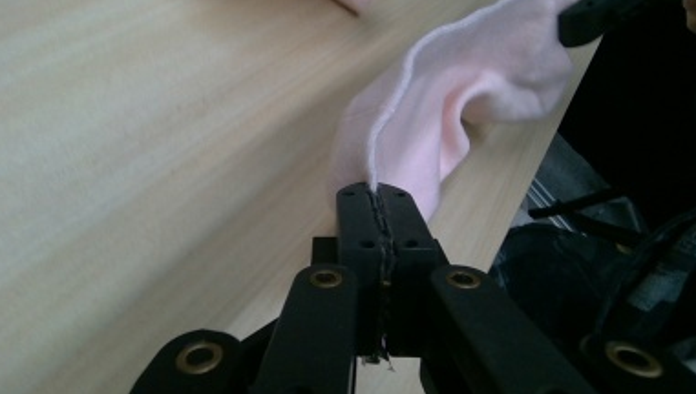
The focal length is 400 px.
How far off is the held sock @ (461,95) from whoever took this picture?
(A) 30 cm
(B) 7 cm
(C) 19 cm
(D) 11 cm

C

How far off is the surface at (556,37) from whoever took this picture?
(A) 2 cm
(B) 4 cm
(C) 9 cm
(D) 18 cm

D

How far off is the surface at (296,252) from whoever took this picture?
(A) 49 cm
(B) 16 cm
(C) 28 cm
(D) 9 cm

B

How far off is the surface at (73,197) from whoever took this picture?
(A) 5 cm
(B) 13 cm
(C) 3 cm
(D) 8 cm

B

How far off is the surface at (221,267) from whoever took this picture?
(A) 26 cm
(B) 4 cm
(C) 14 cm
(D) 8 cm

C

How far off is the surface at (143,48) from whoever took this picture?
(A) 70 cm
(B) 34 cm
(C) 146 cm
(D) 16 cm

D

